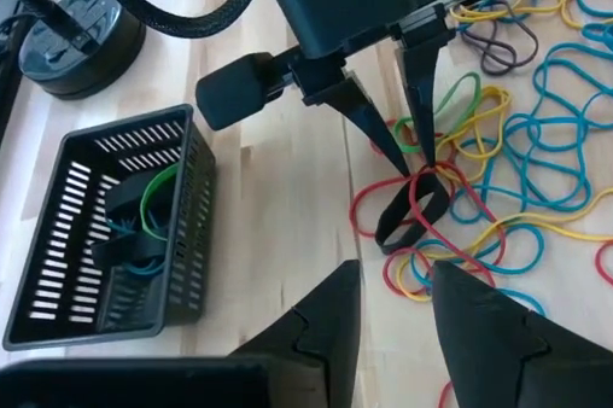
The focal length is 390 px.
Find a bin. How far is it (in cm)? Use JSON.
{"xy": [104, 235], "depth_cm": 29.7}
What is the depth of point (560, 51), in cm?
27.0
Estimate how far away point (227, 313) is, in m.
0.261
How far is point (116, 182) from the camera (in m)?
0.317
